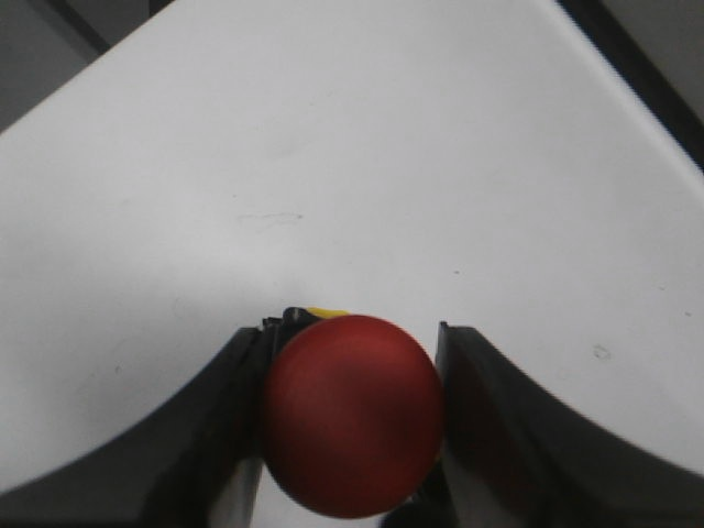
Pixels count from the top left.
Range to the point at (227, 204), in millimetres? Format: JSON
=> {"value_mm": 201}
Range to the point at (409, 486), in millimetres? Format: JSON
=> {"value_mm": 103}
Range to the point at (338, 417), in millimetres? Format: JSON
=> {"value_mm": 102}
Range to the point at (265, 80), in millimetres? Format: JSON
=> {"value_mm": 213}
Range to the point at (352, 36), in millimetres? Format: JSON
=> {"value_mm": 228}
